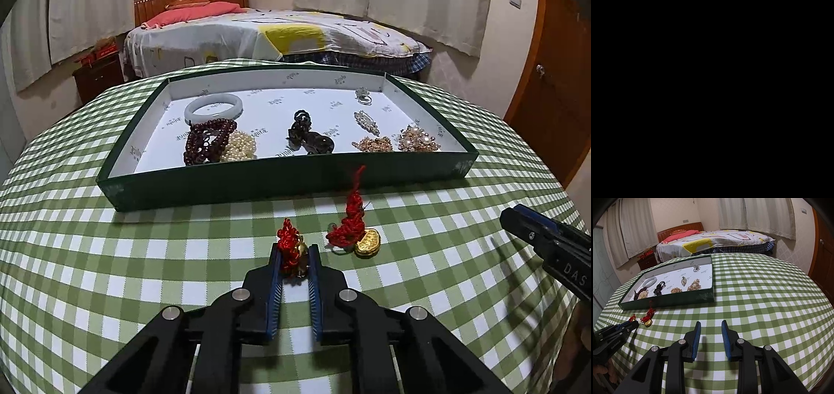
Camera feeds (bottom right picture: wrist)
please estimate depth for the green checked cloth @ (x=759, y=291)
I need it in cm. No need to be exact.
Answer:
~19 cm
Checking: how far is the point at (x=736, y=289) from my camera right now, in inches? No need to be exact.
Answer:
~8 in
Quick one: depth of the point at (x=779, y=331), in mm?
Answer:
~118 mm
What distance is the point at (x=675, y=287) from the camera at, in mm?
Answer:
~250 mm
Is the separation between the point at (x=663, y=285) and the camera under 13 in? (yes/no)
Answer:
yes
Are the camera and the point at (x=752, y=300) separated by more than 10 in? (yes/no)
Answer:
no
